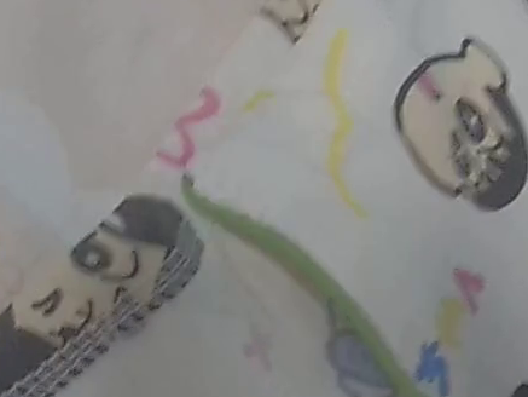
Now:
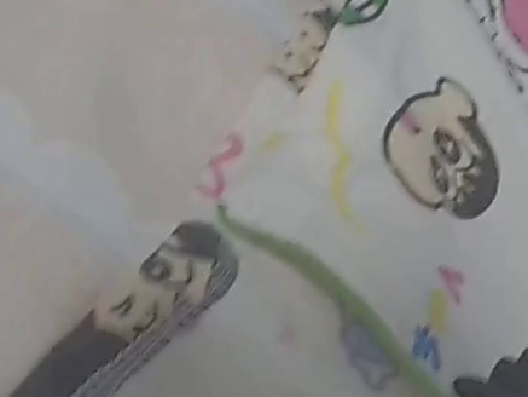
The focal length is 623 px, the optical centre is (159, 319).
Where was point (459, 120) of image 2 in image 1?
[486, 90]
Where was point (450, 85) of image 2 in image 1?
[476, 48]
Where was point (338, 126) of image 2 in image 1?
[341, 86]
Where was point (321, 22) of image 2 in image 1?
out of view
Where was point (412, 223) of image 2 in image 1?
[424, 211]
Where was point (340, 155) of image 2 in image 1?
[340, 122]
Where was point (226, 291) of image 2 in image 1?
[183, 287]
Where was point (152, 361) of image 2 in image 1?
[84, 373]
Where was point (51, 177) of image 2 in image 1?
out of view
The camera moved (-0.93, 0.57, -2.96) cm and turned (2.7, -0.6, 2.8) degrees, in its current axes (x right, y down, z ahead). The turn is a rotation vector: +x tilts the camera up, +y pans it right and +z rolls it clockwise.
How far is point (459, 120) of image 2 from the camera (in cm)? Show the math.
Match in image 1: (486, 90)
Lens distortion: too large to triangulate
Estimated depth ≈ 16.2 cm
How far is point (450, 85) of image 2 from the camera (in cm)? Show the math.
Match in image 1: (476, 48)
Lens distortion: too large to triangulate
Estimated depth ≈ 16.3 cm
